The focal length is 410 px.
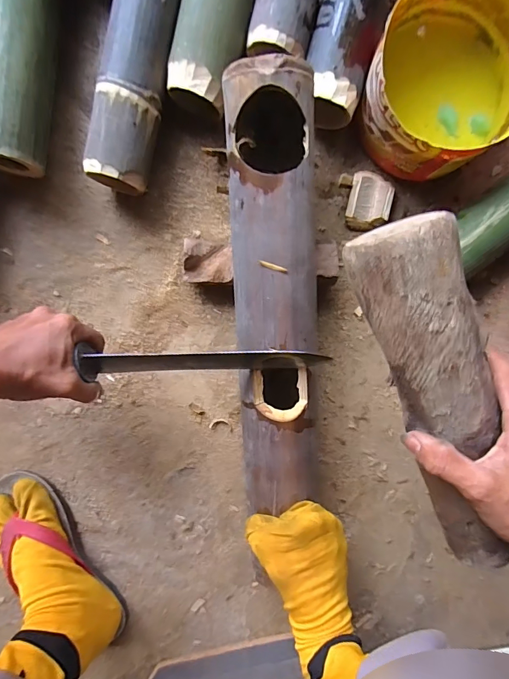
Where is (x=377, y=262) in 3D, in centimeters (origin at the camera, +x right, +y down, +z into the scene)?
(7.2, -4.3, 24.1)

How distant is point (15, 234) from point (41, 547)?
34.4 centimetres

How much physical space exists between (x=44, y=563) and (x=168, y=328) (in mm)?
292

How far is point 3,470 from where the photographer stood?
0.489 metres

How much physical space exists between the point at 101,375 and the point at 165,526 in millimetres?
202

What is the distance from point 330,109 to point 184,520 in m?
0.481

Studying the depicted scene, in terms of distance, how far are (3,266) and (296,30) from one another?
0.382 meters

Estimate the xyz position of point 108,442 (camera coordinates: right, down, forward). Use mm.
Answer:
(-175, 127, 491)

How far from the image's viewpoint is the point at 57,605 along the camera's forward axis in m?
0.415

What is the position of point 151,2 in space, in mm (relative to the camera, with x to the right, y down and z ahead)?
(-89, -293, 402)

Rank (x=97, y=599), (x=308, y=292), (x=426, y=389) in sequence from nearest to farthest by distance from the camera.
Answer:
(x=426, y=389) < (x=308, y=292) < (x=97, y=599)

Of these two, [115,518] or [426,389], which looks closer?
[426,389]

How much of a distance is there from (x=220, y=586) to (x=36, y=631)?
20.5 cm

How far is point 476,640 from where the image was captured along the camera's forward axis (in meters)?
0.491

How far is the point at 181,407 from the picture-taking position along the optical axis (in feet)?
1.591

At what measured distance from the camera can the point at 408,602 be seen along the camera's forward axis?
1.622 ft

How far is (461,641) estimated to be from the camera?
489 millimetres

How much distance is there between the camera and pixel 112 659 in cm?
49.4

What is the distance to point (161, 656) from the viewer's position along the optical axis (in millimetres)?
494

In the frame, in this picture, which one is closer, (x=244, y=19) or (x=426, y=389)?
(x=426, y=389)

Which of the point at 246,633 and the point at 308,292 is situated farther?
the point at 246,633

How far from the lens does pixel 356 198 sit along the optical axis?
1.526ft

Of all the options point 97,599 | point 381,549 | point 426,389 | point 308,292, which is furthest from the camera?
point 381,549
